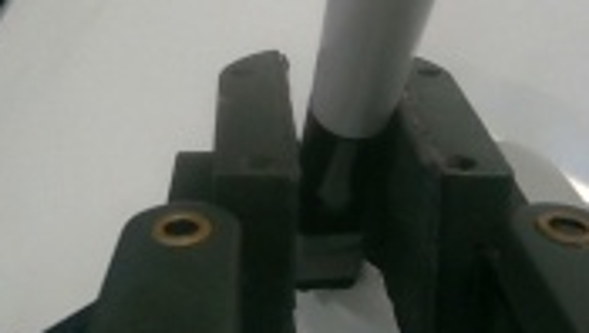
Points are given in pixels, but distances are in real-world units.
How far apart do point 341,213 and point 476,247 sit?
0.023 m

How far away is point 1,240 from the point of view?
0.181m

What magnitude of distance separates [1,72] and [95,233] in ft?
0.235

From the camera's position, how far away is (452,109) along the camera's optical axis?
0.090 m

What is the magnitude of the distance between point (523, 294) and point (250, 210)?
0.028 metres

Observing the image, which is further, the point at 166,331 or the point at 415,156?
the point at 415,156

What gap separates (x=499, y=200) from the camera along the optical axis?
0.076m

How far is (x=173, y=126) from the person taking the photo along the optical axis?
0.158m

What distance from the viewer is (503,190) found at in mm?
76

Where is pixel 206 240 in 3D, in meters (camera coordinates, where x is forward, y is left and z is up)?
(0.070, 0.008, -0.007)

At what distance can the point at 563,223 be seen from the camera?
0.074 m

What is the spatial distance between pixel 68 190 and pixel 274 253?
0.351 ft

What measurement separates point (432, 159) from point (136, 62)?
0.110 metres

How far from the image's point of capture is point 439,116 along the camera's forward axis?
3.46 inches

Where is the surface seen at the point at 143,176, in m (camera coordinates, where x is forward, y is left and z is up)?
(0.159, 0.033, -0.002)

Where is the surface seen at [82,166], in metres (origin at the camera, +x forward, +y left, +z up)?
(0.172, 0.050, 0.000)

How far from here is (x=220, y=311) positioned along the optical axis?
0.199ft

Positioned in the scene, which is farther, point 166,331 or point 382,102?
point 382,102

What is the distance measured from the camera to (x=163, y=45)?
16.8 cm
